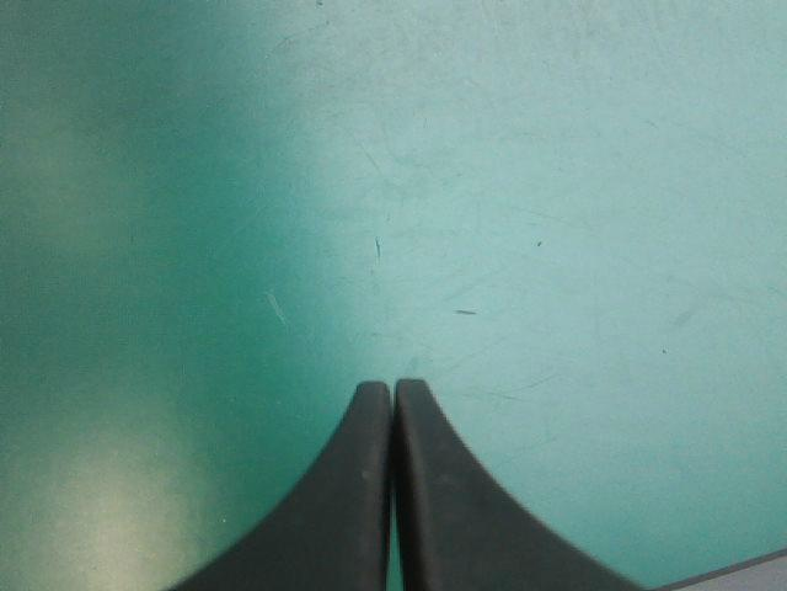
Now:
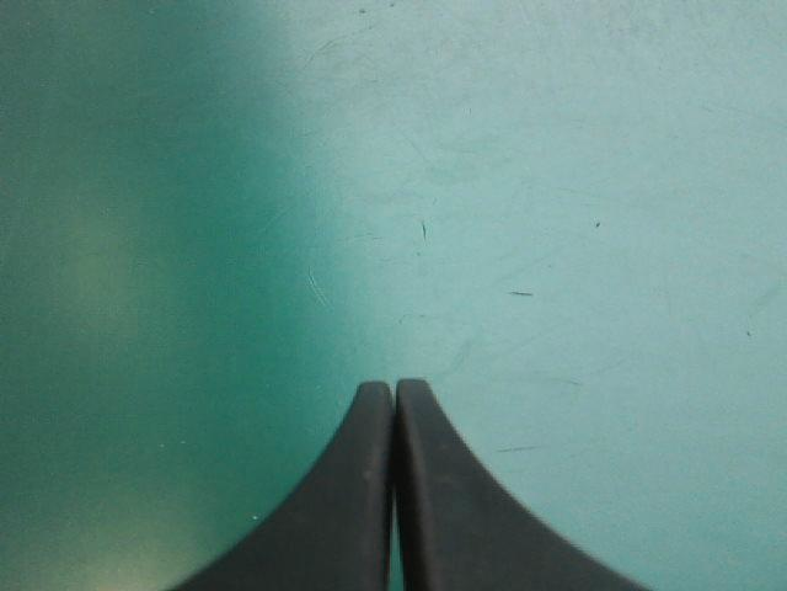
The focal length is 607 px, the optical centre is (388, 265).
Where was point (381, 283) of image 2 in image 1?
[337, 301]
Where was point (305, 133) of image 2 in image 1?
[263, 142]
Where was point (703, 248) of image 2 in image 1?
[633, 268]
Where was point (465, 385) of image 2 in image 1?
hidden
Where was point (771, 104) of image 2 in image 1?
[713, 119]
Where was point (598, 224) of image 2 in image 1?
[539, 243]
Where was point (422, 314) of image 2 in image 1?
[374, 332]
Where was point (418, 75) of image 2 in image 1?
[376, 80]
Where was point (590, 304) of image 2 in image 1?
[527, 323]
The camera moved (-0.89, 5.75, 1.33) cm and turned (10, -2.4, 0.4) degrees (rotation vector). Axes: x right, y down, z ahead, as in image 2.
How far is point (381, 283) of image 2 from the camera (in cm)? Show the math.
Same point in image 1: (337, 301)
Lens distortion: small
Corrected for the turn = (337, 301) rotated by (-10, 2.4, -0.4) degrees = (362, 410)
Disparity in y = 410 - 283 = 127 px
Pixels from centre = 410 - 265 = 145 px
Depth = (focal length · move down - pixels from centre · move ahead) / disparity = (607 · 5.75 - 145 · 1.33) / 127 = (3490.25 - 192.85) / 127 = 3297.4 / 127 = 26.0 cm
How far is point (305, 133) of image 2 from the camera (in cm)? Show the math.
Same point in image 1: (263, 142)
Lens distortion: small
Corrected for the turn = (263, 142) rotated by (-10, 2.4, -0.4) degrees = (291, 251)
Disparity in y = 251 - 133 = 118 px
Pixels from centre = 251 - 265 = -14 px
Depth = (focal length · move down - pixels from centre · move ahead) / disparity = (607 · 5.75 - (-14) · 1.33) / 118 = (3490.25 - (-18.62)) / 118 = 3508.87 / 118 = 29.7 cm
